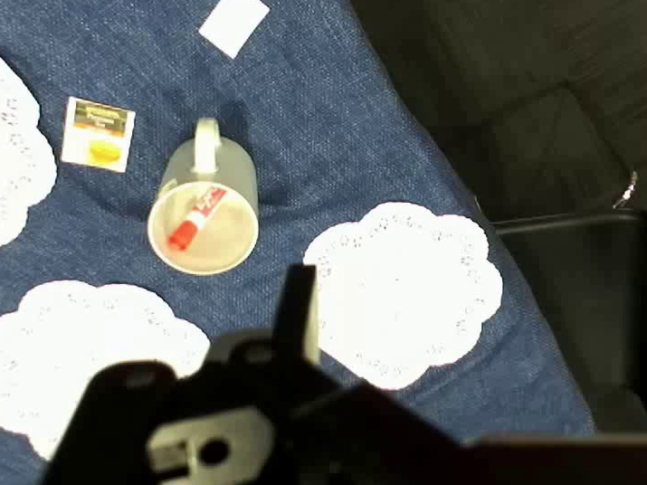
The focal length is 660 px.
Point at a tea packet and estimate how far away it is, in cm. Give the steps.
Location: (99, 134)
Opposite edges: (90, 166), (102, 104)
Size in pixels = √((102 - 90)² + (166 - 104)²) = 63 px
True size ≈ 6.3 cm
Depth = focal length × true size / size in pixels = 660 × 6.3 / 63 = 66.0 cm
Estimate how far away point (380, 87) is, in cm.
64.9
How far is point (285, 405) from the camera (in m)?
0.100
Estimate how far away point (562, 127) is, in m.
1.596
